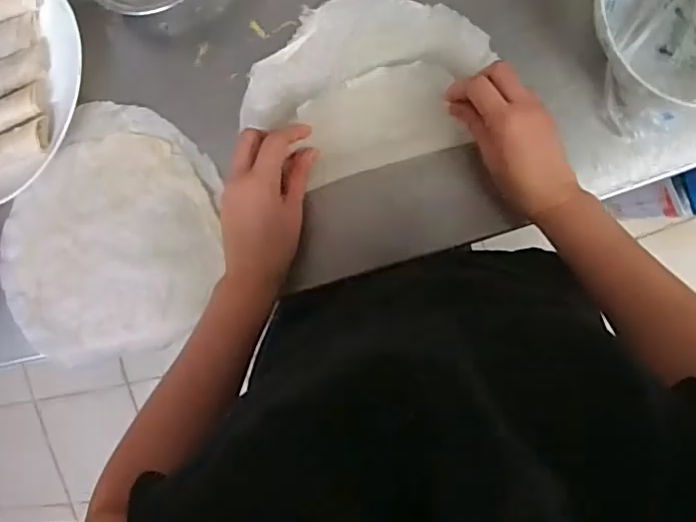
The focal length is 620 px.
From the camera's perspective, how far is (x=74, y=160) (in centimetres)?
56.1

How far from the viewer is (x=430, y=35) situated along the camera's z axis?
0.52m

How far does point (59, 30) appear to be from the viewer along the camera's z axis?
52.3 centimetres

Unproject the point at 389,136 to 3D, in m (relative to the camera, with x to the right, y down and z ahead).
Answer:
(0.036, -0.106, 0.522)

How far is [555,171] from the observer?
45.1 cm

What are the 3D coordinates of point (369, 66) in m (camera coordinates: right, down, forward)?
(0.019, -0.174, 0.536)

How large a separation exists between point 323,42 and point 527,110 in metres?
0.20

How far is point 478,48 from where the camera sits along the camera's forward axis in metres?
0.52

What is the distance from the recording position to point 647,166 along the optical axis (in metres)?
0.53

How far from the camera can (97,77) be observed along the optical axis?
0.58 metres

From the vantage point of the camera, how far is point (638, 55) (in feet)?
1.53

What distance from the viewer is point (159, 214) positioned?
1.813 feet

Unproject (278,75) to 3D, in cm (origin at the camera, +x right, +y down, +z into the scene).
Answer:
(-6.4, -16.7, 54.1)
